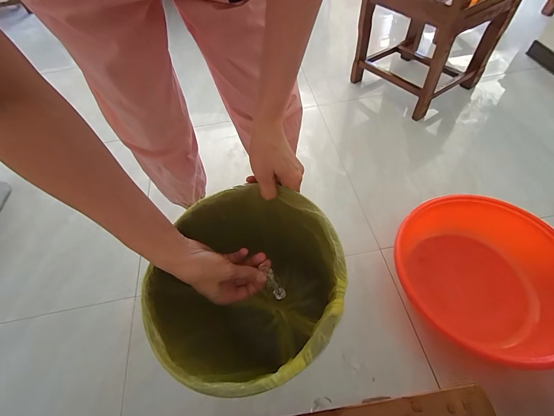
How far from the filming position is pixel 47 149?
264 millimetres

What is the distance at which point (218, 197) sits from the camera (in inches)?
15.31

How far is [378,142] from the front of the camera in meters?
1.201

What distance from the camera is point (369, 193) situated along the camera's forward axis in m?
1.060

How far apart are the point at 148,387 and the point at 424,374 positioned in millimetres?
719

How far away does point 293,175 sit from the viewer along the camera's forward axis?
0.359 m

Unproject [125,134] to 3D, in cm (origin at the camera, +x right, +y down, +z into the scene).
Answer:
(-29.4, -14.2, 54.1)

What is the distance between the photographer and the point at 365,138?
3.956ft

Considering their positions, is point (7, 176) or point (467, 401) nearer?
point (467, 401)

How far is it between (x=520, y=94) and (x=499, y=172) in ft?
1.614

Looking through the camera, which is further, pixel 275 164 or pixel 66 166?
pixel 275 164

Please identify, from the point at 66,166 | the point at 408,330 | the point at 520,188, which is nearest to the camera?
the point at 66,166

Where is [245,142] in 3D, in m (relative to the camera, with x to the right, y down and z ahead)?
(-0.081, -0.165, 0.704)

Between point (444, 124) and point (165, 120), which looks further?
point (444, 124)

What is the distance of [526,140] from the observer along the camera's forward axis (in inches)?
46.13

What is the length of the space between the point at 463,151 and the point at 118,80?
1.280 m

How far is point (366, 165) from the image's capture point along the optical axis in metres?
1.141

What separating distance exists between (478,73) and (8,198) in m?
2.084

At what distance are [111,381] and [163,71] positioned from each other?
0.794m

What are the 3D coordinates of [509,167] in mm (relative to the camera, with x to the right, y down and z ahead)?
(925, -162, 1111)

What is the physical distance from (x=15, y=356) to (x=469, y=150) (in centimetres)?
174.9

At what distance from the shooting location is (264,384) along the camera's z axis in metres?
0.264

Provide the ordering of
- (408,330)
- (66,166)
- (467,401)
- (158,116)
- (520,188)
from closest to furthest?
(66,166) < (467,401) < (158,116) < (408,330) < (520,188)
